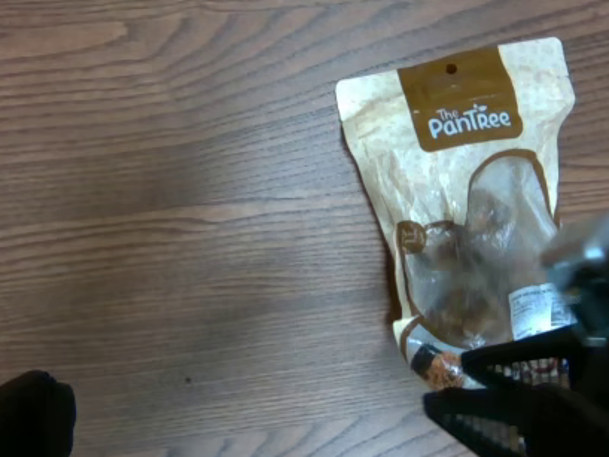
Input: Please verify whether the lens is less than 53 mm from pixel (532, 436).
a) Yes
b) No
Output: b
Input: Tell me the distance from the viewpoint to pixel (140, 433).
a) 573 mm
b) 1006 mm
c) 1765 mm
d) 327 mm
Output: d
Input: What distance separates pixel (137, 14) from the camera?
a) 199 mm
b) 307 mm
Output: b
Input: Pixel (340, 456) from pixel (532, 436), distance?
a) 280 mm
b) 604 mm
Output: a
Input: For this image, determine the depth of pixel (340, 456).
a) 521 mm
b) 345 mm
Output: b
Input: Distance of pixel (300, 213) from camera < 200 mm?
a) Yes
b) No
Output: b
Input: depth of pixel (492, 191)
a) 573 mm
b) 335 mm
Output: b
Input: Estimate how far from the lens pixel (54, 127) is.
a) 66 mm
b) 306 mm
c) 142 mm
d) 658 mm
Output: b
